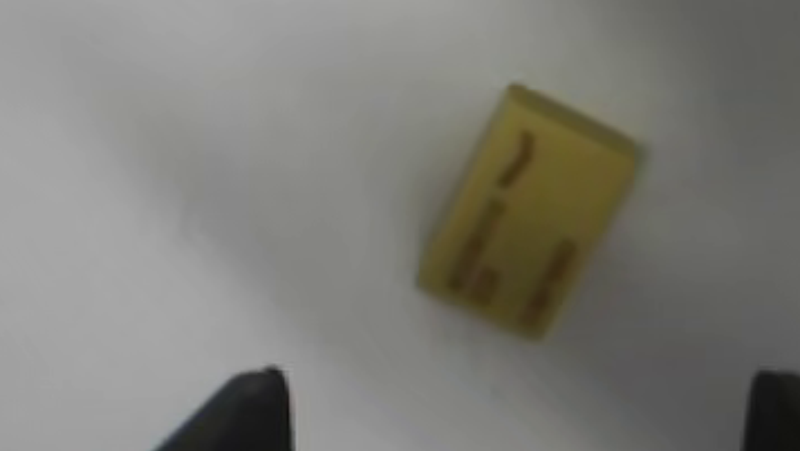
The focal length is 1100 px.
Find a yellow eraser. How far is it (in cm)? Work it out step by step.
Position in the image: (538, 198)
Edges: (480, 313), (579, 114)
Apparent size = √((579 - 480)² + (313 - 114)²) = 222 px
Actual size ≈ 3.4 cm
Depth = focal length × actual size / apparent size = 1100 × 3.4 / 222 = 16.8 cm
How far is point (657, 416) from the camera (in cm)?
18.5
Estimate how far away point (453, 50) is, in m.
0.167
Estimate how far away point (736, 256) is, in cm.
17.6
